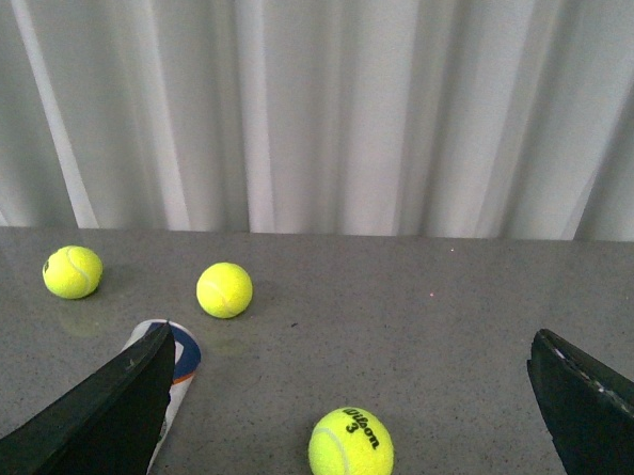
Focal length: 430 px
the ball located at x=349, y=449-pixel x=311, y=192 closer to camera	The ball located at x=349, y=449.
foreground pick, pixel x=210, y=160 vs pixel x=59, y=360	Pixel x=59, y=360.
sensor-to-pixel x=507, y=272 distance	63.5 centimetres.
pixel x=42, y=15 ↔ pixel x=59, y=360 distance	43.5 centimetres.
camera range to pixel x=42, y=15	54.0 centimetres.
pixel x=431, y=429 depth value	39.7 centimetres.
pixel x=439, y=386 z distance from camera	44.2 centimetres.
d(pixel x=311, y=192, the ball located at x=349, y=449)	45.5 centimetres.
